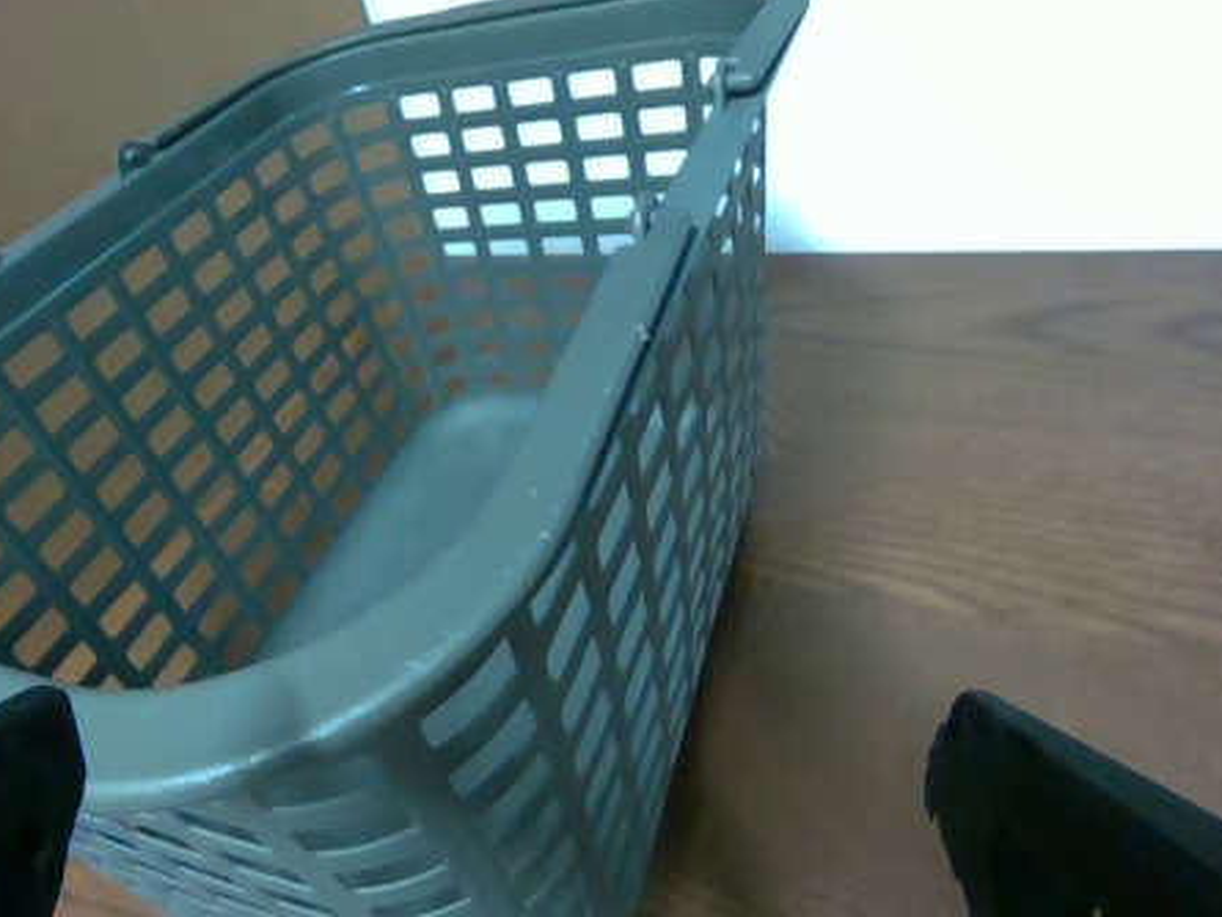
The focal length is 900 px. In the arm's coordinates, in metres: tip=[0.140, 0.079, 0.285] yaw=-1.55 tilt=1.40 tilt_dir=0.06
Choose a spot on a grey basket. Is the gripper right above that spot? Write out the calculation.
Grey basket: at (268, 461)
Where the gripper would land: below the picture
Offset right in the picture ≈ -0.170 m
Offset up in the picture ≈ 0.315 m
Picture right, in the arm's axes = (cos(yaw), sin(yaw)) = (cos(-1.55), sin(-1.55)) = (0.021, -1.000)
Picture up, in the arm's axes = (-sin(yaw), cos(yaw)) = (1.000, 0.021)
Move = offset right × picture right + offset up × picture up = -0.170 × (0.021, -1.000) + 0.315 × (1.000, 0.021) = (0.311, 0.177) m
New position = tip + move = (0.140, 0.079) + (0.311, 0.177) = (0.451, 0.256) m
Length of the move = √(0.311² + 0.177²) = 0.358 m
Lined up (within 0.02 m)? 0.358 ≥ 0.02, so no
